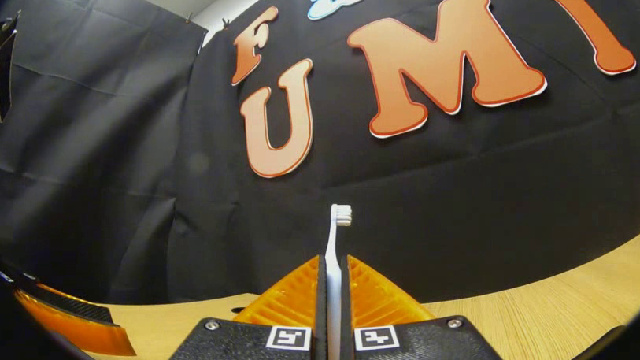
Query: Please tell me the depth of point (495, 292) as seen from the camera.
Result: Approx. 34.4 cm.
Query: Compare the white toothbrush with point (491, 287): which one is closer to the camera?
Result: The white toothbrush.
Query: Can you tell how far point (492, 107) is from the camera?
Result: Approx. 35.3 cm.
